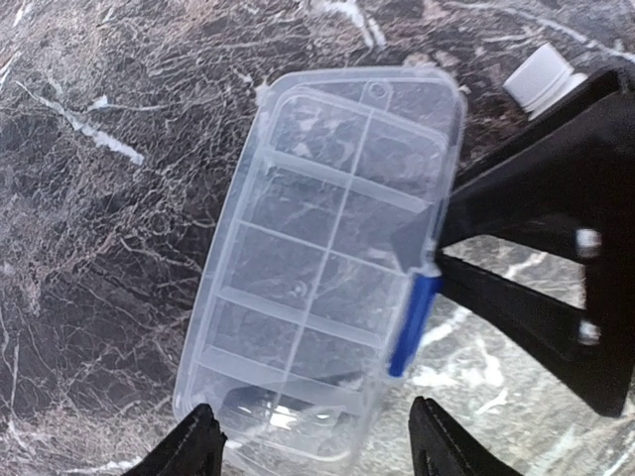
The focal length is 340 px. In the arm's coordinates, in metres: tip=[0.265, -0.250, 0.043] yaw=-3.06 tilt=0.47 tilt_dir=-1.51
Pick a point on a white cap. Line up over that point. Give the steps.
White cap: pixel (543, 79)
Where the gripper would land: (315, 383)
Offset right in the image ~ 0.091 m
Offset up in the image ~ 0.114 m
Image right, in the arm's axes = (cos(yaw), sin(yaw)) = (cos(-3.06), sin(-3.06)) = (-0.997, -0.082)
Image up, in the arm's axes = (-sin(yaw), cos(yaw)) = (0.082, -0.997)
Move = offset right * image right + offset up * image up = 0.091 * (-0.997, -0.082) + 0.114 * (0.082, -0.997) = (-0.081, -0.121) m
New position = tip + move = (0.265, -0.250) + (-0.081, -0.121) = (0.184, -0.371) m
Length of the move = sqrt((-0.081)**2 + (-0.121)**2) = 0.146 m
Already lined up (within 0.02 m)? 0.146 >= 0.02, so no
